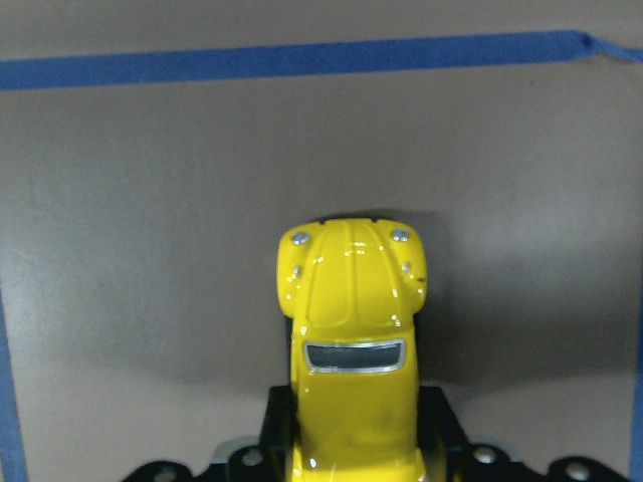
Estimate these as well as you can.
Q1. Depth estimate for point 23,114, please. Tell me briefly.
A1. Point 23,114 appears at a camera distance of 164 mm.

Q2. What depth would a depth sensor at the camera report for the yellow beetle car at 352,332? Answer in a sentence.
A2. The camera's distance to the yellow beetle car at 352,332 comes out to 137 mm.

Q3. What distance separates point 99,436 from the camera? Tell me briefly.
A3. Judging by eye, point 99,436 is 181 mm from the camera.

